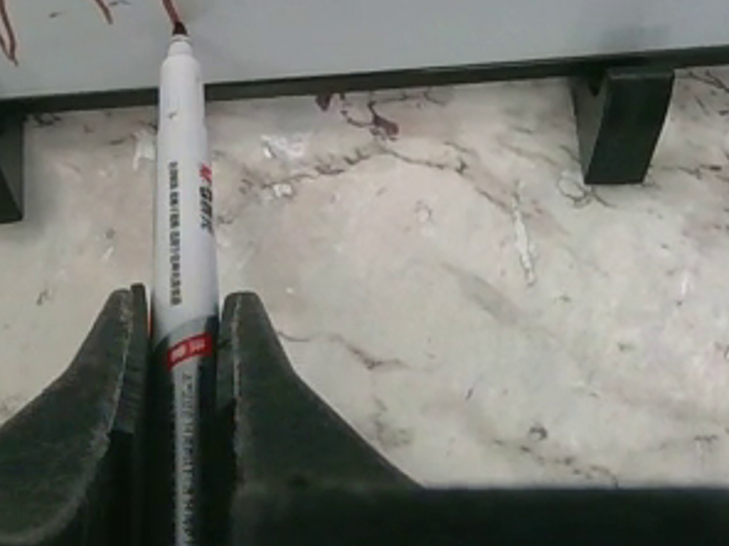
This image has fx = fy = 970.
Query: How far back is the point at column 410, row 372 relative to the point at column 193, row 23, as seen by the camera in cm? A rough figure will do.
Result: 4 cm
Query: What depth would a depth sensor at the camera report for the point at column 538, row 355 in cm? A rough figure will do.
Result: 22 cm
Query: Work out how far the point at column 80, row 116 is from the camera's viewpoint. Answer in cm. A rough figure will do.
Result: 23 cm
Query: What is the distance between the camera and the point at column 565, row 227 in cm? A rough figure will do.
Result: 23 cm
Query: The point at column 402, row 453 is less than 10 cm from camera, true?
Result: no
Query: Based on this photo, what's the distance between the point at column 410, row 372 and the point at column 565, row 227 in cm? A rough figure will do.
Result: 5 cm
